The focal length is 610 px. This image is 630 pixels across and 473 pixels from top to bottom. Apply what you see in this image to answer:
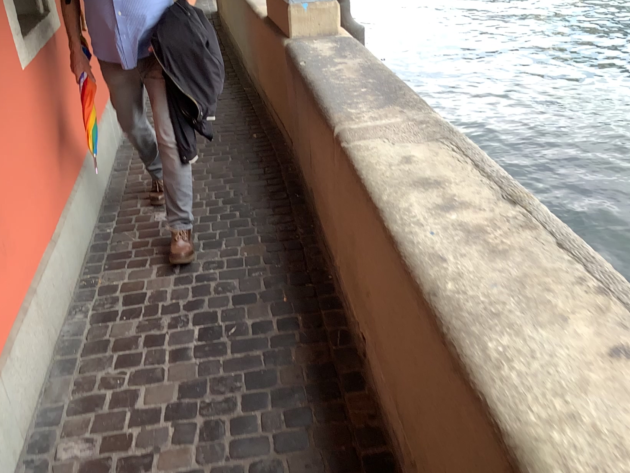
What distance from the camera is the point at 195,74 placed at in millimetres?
2541

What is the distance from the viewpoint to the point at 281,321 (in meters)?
2.29

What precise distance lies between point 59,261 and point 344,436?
134 cm

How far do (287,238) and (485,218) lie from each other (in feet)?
4.72

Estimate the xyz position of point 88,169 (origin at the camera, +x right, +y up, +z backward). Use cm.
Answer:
(-116, 35, -311)

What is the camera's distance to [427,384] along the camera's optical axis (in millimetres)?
1322

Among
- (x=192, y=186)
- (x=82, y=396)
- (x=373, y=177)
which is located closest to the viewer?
(x=373, y=177)

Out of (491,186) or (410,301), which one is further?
(491,186)

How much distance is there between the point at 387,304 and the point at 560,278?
0.47 metres

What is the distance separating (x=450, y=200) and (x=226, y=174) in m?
2.16

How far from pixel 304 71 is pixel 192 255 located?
103 centimetres

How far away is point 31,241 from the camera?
2.14 m

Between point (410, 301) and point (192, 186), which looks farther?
point (192, 186)

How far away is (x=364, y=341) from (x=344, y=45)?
187 centimetres

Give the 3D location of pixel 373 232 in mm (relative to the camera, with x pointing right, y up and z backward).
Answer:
(164, 11, -1731)

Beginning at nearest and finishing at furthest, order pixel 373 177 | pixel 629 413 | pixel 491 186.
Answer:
pixel 629 413
pixel 491 186
pixel 373 177

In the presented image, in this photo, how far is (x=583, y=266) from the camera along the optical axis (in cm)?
134

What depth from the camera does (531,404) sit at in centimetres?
99

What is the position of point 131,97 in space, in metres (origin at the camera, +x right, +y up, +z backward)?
(-0.85, 0.65, -2.83)

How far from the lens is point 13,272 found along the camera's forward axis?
194 cm

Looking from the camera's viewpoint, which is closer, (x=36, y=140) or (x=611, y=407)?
(x=611, y=407)

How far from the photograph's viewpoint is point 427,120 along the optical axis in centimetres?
220

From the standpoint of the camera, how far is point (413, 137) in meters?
2.06
